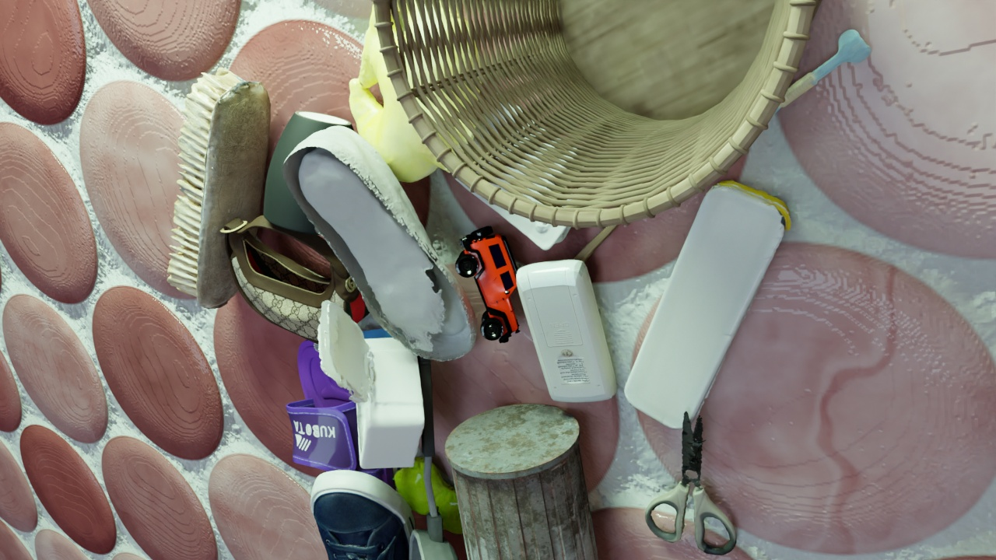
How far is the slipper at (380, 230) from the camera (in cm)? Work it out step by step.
Edge pixels: (310, 135), (458, 359)
Physical size parallel to the image plane ~ 23.9 cm
Apparent size = sqrt((458 - 310)**2 + (359 - 135)**2) = 268 px
Focal length ~ 710 px
Distance = focal length * physical size / apparent size = 710 * 23.9 / 268 = 63.3 cm
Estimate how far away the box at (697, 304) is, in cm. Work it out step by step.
Edge pixels: (759, 190), (649, 416)
Physical size parallel to the image plane ~ 19.5 cm
Apparent size = sqrt((759 - 649)**2 + (416 - 190)**2) = 251 px
Distance = focal length * physical size / apparent size = 710 * 19.5 / 251 = 55.2 cm
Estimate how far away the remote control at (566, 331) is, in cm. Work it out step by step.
Edge pixels: (548, 261), (585, 402)
Physical size parallel to the image plane ~ 12.5 cm
Apparent size = sqrt((585 - 548)**2 + (402 - 261)**2) = 146 px
Distance = focal length * physical size / apparent size = 710 * 12.5 / 146 = 60.8 cm
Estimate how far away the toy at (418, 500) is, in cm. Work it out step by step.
Edge pixels: (409, 467), (459, 534)
Physical size parallel to the image plane ~ 9.2 cm
Apparent size = sqrt((459 - 409)**2 + (534 - 467)**2) = 84 px
Distance = focal length * physical size / apparent size = 710 * 9.2 / 84 = 77.8 cm
